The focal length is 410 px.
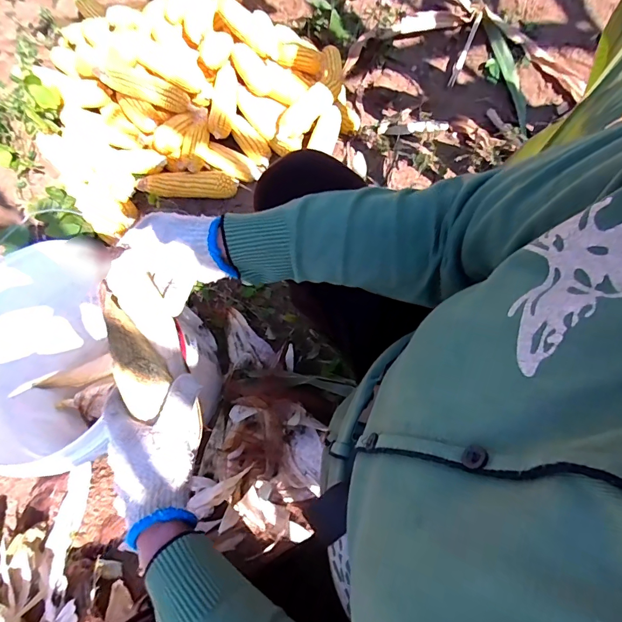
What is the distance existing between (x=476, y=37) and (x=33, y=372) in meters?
1.257

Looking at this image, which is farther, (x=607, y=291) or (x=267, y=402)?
(x=267, y=402)

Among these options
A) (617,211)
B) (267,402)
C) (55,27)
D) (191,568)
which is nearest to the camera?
(617,211)

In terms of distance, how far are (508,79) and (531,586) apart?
3.821 feet

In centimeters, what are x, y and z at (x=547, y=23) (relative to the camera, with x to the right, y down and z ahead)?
(57.6, -69.8, 98.9)

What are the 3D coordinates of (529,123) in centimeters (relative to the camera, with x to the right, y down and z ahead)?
(52.4, -44.9, 97.5)

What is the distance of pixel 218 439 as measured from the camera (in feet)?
2.650

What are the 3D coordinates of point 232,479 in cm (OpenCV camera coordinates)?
(-13.5, 29.1, 69.9)

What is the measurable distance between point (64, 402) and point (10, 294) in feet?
0.734

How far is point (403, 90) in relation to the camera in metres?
1.062

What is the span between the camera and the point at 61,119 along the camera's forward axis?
3.000 ft

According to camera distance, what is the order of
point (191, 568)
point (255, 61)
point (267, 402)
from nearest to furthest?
point (191, 568) → point (267, 402) → point (255, 61)

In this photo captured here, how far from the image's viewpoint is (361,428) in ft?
1.088

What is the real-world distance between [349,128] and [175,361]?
28.76 inches

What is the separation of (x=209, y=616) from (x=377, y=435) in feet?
0.590

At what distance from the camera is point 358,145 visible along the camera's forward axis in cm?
92.7

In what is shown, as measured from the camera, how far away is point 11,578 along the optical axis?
2.184 feet

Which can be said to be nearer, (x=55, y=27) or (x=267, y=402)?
(x=267, y=402)

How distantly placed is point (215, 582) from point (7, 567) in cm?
59.8

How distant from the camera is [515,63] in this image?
3.302ft

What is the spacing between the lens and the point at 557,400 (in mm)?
186

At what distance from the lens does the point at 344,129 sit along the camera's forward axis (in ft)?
3.027

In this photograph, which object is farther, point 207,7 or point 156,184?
point 207,7
